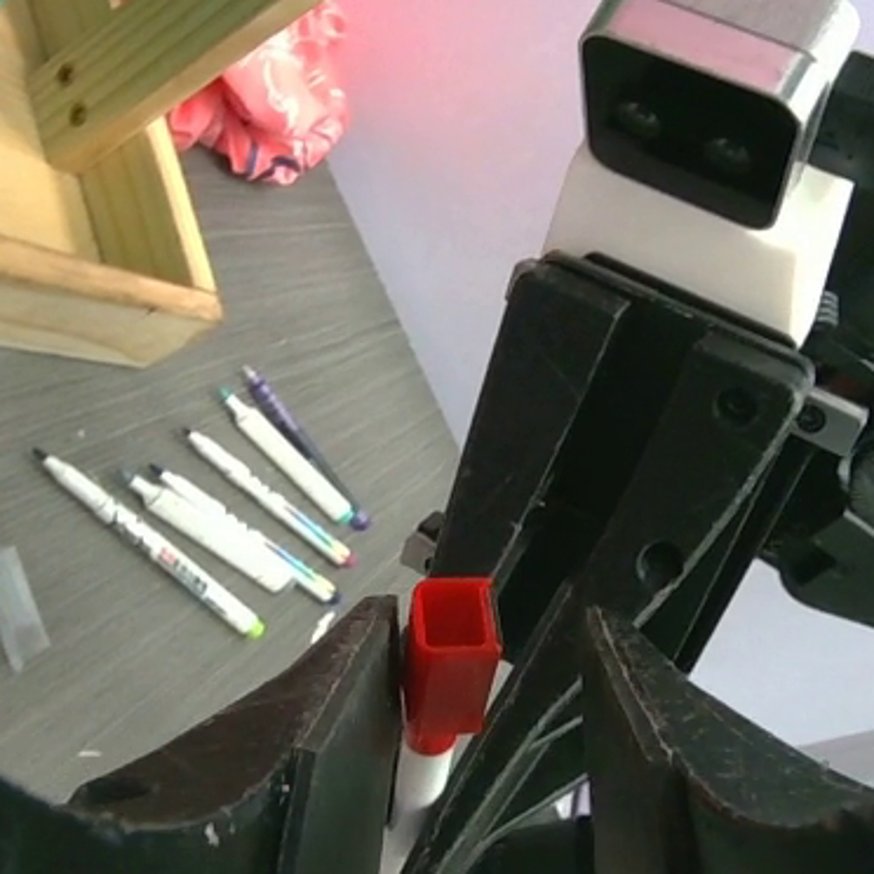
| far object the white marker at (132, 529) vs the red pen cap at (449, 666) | the white marker |
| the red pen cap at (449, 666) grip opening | 1.3 centimeters |
